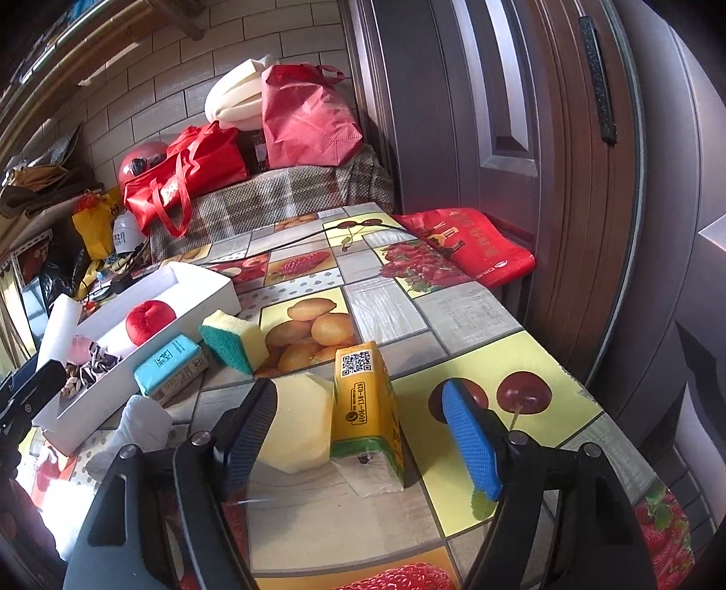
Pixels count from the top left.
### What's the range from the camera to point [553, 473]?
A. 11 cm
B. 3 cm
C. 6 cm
C

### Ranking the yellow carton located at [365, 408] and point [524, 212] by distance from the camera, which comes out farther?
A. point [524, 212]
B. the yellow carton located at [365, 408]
A

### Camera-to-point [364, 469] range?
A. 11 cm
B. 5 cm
A

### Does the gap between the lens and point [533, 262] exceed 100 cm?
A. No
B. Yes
A

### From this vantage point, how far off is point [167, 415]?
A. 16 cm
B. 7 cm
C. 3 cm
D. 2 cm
A

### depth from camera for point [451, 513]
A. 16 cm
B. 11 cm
B

